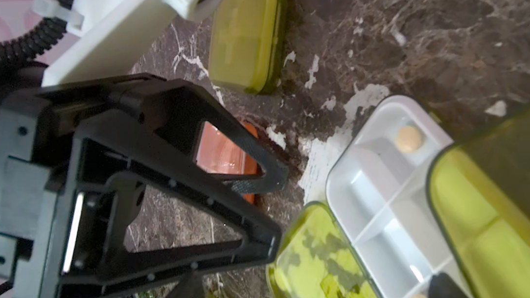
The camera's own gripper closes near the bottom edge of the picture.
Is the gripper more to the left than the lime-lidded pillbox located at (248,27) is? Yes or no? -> No
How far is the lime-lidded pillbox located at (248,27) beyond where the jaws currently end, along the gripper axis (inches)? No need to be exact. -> 6 in
